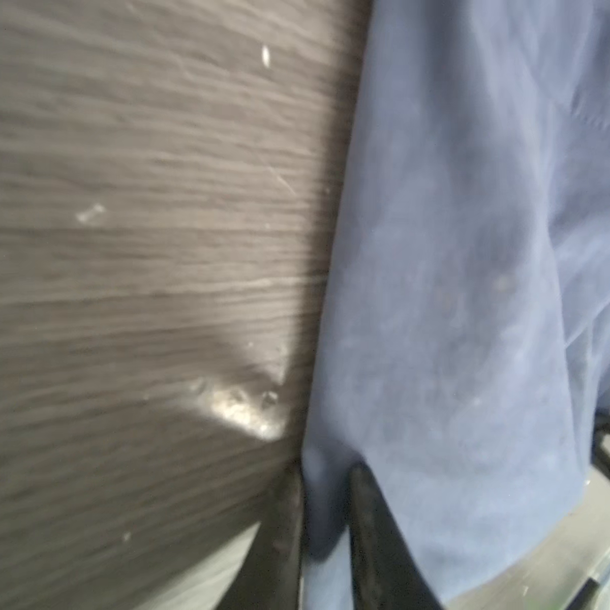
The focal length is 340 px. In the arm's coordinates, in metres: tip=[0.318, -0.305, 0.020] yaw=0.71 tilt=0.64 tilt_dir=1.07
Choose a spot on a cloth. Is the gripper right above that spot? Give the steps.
Cloth: at (557, 132)
Spot straight below the gripper: (317, 491)
Gap right in the picture ~ 0.065 m
Gap up in the picture ~ 0.089 m
Picture right, in the arm's axes = (cos(yaw), sin(yaw)) = (cos(0.71), sin(0.71)) = (0.758, 0.652)
Picture up, in the arm's axes = (-sin(yaw), cos(yaw)) = (-0.652, 0.758)
Move = gap right * picture right + gap up * picture up = 0.065 * (0.758, 0.652) + 0.089 * (-0.652, 0.758) = (-0.009, 0.110) m
Target = tip + move = (0.318, -0.305) + (-0.009, 0.110) = (0.309, -0.195) m
Distance to move = sqrt((-0.009)**2 + 0.110**2) = 0.110 m
Lined up (within 0.02 m)? 0.110 >= 0.02, so no
